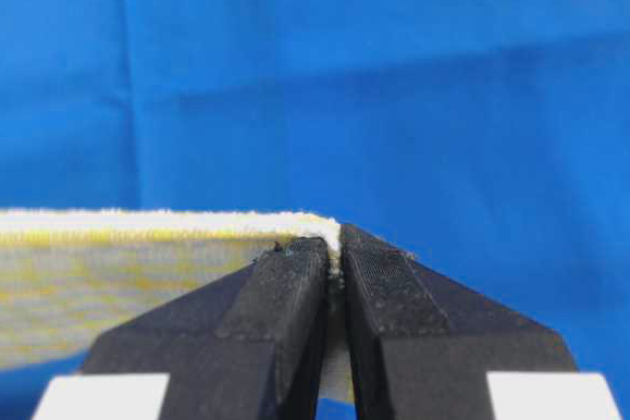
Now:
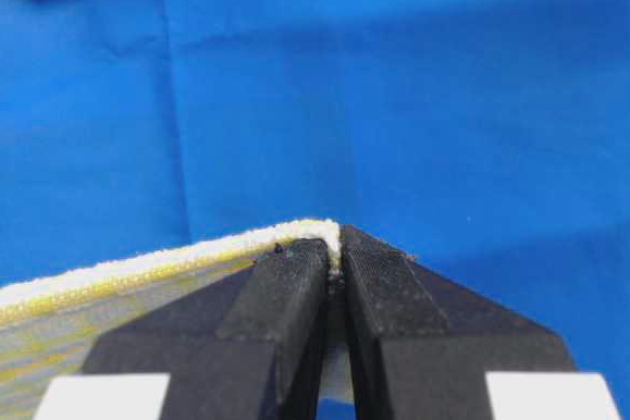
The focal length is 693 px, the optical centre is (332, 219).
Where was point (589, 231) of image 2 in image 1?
[466, 60]
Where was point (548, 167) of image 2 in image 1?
[437, 7]
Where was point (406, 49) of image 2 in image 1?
out of view
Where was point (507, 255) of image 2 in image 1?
[398, 74]
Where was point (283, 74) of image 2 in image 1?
out of view
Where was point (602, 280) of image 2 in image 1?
[473, 97]
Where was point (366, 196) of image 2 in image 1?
[282, 20]
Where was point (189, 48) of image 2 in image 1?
out of view
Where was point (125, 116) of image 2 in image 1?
out of view
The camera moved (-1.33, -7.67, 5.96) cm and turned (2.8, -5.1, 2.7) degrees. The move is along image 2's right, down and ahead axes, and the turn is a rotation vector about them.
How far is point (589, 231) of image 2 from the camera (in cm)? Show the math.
Match in image 1: (466, 60)
Lens distortion: small
With the camera's turn undone = (466, 60) rotated by (-2.8, 5.1, -2.7) degrees = (523, 85)
Disparity in y = 85 - 231 = -146 px
Pixels from centre = 85 - 219 = -134 px
Depth = (focal length * move down - pixels from centre * move ahead) / disparity = (693 * (-7.67) - (-134) * 5.96) / (-146) = (-5315.31 - (-798.64)) / (-146) = -4516.67 / (-146) = 30.9 cm
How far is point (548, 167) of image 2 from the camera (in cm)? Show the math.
Match in image 1: (437, 7)
Lens distortion: small
With the camera's turn undone = (437, 7) rotated by (-2.8, 5.1, -2.7) degrees = (490, 34)
Disparity in y = 34 - 167 = -133 px
Pixels from centre = 34 - 219 = -185 px
Depth = (focal length * move down - pixels from centre * move ahead) / disparity = (693 * (-7.67) - (-185) * 5.96) / (-133) = (-5315.31 - (-1102.6)) / (-133) = -4212.71 / (-133) = 31.7 cm
